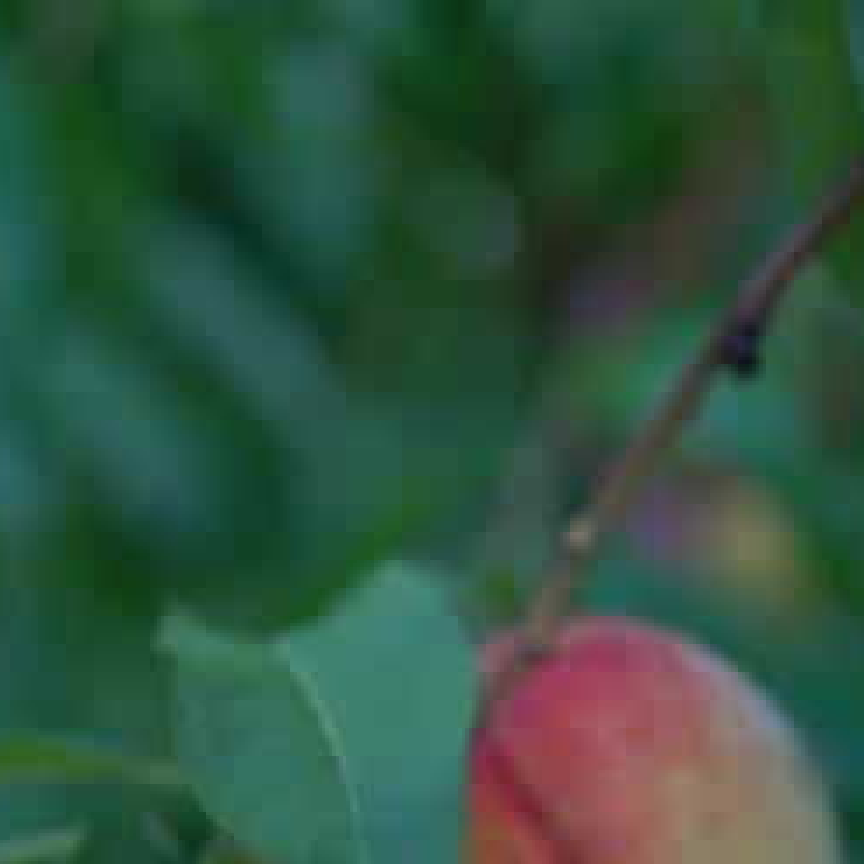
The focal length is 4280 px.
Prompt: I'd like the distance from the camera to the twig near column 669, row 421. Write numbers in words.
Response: Twenty-one inches

